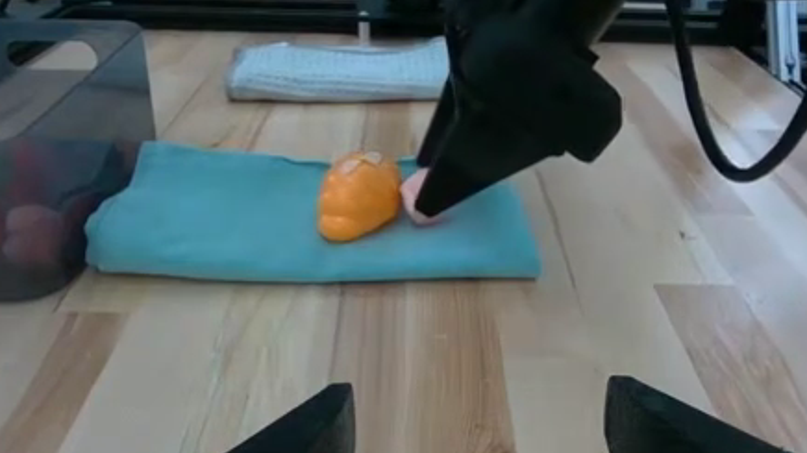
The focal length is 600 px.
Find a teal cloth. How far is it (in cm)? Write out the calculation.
Position in the image: (213, 215)
Edges: (102, 204), (534, 239)
Size in pixels = √((534 − 102)² + (239 − 204)²) = 433 px
Physical size ≈ 23.1 cm
Depth = focal length × physical size ÷ size in pixels = 600 × 23.1 ÷ 433 = 32.0 cm
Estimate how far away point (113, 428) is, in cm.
23.7
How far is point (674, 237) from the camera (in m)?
0.361
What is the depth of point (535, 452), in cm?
23.6
